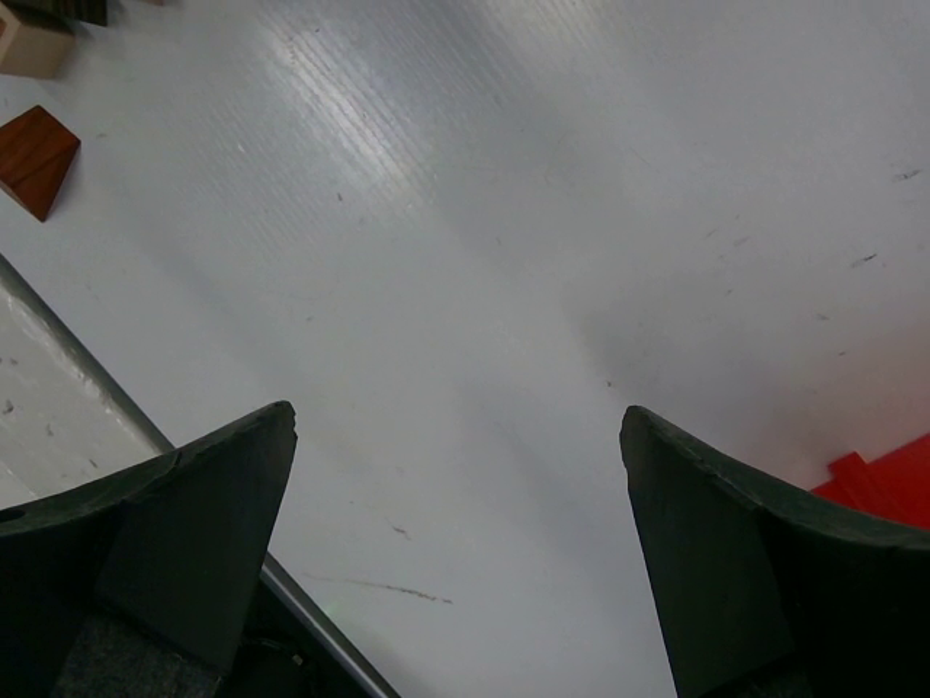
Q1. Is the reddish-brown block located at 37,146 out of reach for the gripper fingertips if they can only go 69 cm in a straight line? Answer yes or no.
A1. No

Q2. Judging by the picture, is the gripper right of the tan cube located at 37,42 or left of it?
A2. Right

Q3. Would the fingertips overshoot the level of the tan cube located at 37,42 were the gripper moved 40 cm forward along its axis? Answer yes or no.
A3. Yes

